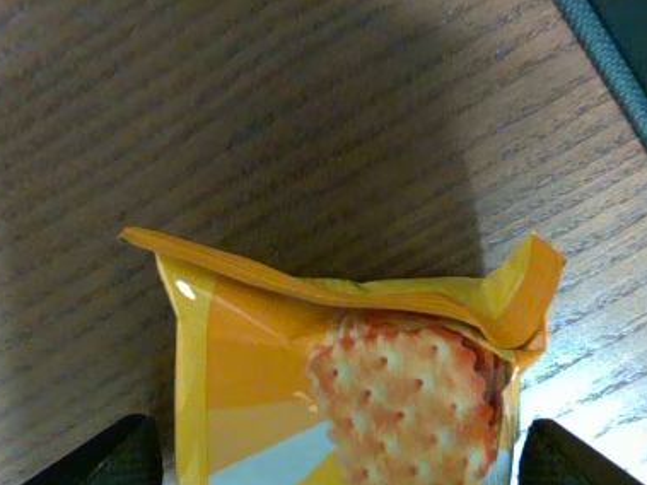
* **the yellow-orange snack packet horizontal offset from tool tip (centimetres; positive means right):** 0.3
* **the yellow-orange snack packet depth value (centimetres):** 7.3
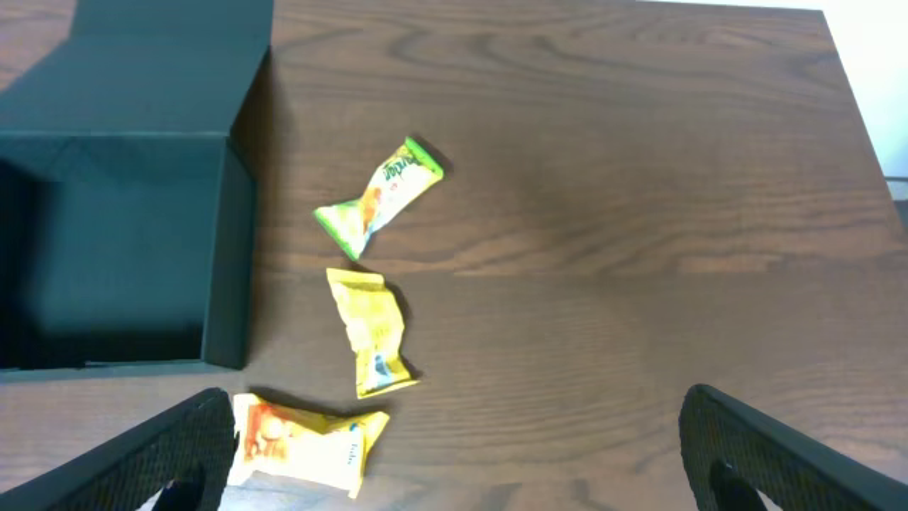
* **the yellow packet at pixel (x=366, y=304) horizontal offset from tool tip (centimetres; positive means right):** -7.1
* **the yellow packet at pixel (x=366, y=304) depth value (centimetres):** 38.5
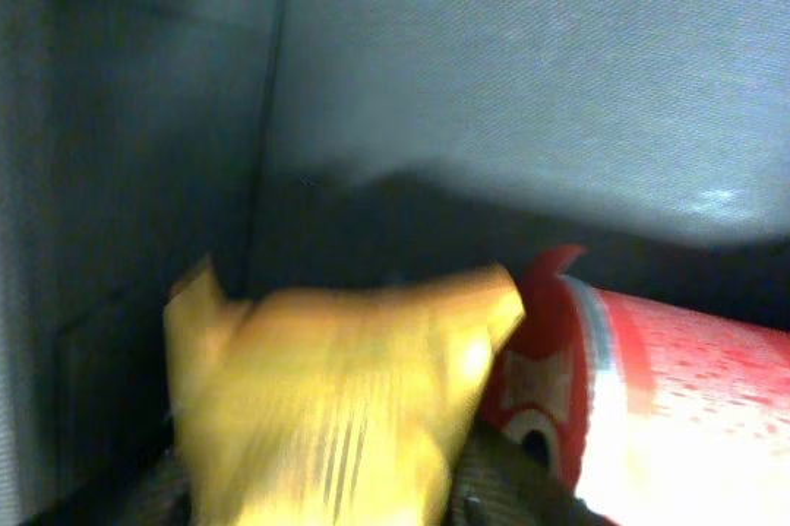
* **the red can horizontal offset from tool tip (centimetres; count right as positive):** 5.1
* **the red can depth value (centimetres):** 7.5
